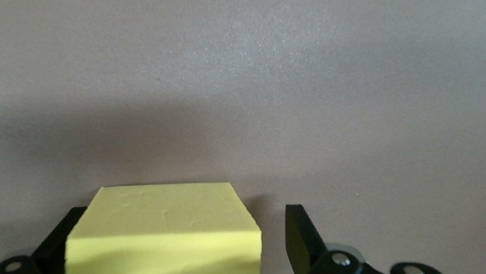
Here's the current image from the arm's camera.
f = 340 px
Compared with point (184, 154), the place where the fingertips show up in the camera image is lower.
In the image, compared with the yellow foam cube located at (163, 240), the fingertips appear higher.
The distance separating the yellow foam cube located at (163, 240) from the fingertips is 5.8 centimeters.
